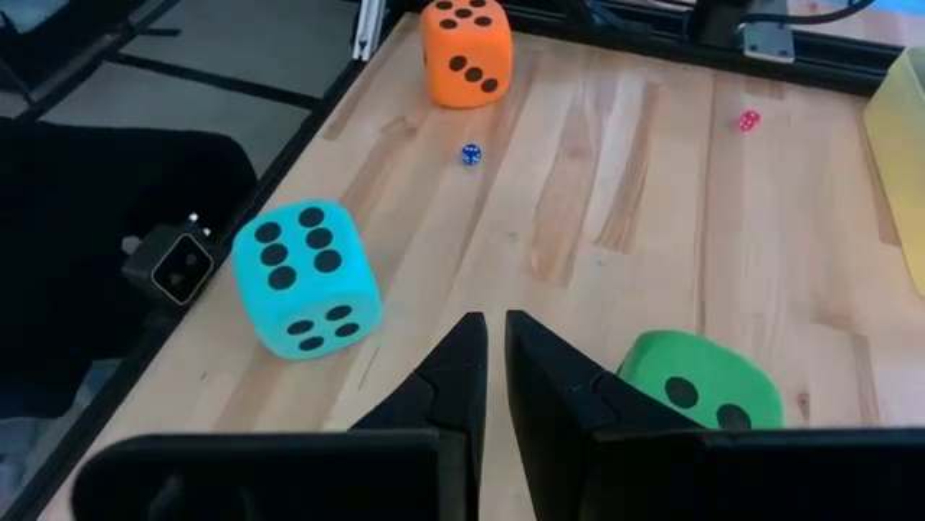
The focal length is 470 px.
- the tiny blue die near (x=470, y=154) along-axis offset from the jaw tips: 13.7in.
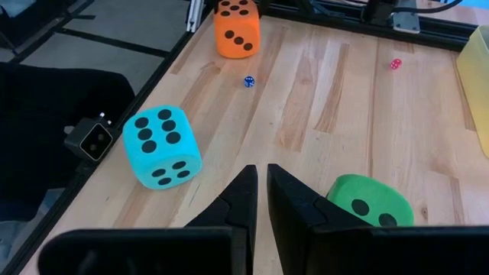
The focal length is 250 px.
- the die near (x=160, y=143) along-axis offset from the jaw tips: 6.7in.
